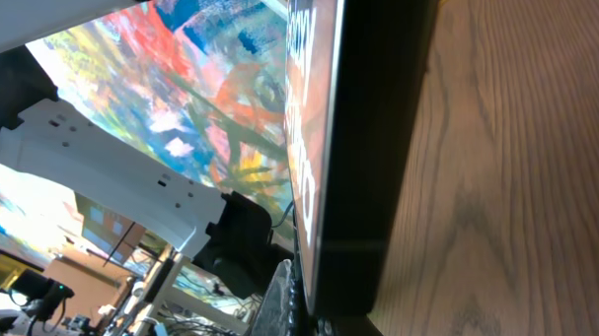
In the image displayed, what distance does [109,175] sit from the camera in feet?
0.941

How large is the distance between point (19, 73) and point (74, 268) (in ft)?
13.479

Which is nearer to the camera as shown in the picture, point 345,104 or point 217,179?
point 345,104

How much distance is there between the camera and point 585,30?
295mm

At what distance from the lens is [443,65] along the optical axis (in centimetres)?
47.6

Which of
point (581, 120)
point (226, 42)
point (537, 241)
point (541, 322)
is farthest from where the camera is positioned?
point (226, 42)

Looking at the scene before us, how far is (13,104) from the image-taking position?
0.872 ft

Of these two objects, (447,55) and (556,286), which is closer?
(556,286)

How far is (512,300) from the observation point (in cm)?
21.6

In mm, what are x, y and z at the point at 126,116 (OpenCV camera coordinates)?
(-669, -199, 1232)

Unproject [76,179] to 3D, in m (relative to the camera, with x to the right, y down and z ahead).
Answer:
(-0.197, 0.010, 0.280)

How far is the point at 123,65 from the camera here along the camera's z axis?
3.369 feet

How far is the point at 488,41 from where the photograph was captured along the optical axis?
1.347ft

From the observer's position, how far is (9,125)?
261mm

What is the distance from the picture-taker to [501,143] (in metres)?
0.300

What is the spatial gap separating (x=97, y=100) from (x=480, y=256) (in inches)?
53.46

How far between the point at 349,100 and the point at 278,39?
0.821 meters

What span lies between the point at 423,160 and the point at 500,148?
0.097m

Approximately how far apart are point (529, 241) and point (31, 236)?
13.659ft

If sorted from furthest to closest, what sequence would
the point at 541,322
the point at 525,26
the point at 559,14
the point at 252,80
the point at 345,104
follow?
1. the point at 252,80
2. the point at 525,26
3. the point at 559,14
4. the point at 541,322
5. the point at 345,104

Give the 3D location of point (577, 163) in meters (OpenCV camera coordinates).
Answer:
(0.203, -0.004, 0.232)

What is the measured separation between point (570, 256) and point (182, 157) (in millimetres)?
1310
